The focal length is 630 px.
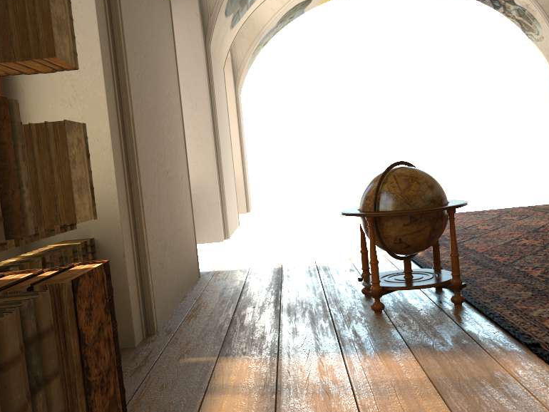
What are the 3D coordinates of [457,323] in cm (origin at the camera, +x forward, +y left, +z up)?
(548, -160, -102)

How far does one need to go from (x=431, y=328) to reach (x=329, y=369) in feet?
4.14

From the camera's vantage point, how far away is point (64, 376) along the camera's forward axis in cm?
156

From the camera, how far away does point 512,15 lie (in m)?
22.3

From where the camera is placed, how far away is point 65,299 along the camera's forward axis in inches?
60.9

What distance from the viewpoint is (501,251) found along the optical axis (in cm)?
881

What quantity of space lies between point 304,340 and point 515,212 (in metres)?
9.56

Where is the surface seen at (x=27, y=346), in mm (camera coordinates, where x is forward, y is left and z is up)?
(1328, 519, -296)

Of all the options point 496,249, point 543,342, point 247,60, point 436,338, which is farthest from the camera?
point 247,60

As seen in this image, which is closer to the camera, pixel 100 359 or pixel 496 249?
pixel 100 359

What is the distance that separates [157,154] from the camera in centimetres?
713

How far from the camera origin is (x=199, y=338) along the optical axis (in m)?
5.80

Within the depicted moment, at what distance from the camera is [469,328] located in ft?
17.3

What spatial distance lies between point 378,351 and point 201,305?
9.40 feet

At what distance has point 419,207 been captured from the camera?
19.8 ft

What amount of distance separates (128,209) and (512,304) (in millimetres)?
3693

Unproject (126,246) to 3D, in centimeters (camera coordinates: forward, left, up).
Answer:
(576, 135, -37)

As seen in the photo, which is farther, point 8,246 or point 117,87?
point 117,87

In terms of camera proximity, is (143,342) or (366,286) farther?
(366,286)

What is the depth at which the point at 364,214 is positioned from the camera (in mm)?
6043

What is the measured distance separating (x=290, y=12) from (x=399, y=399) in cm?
1918

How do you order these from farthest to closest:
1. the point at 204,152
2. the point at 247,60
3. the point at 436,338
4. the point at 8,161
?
the point at 247,60, the point at 204,152, the point at 436,338, the point at 8,161

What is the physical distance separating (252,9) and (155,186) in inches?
447
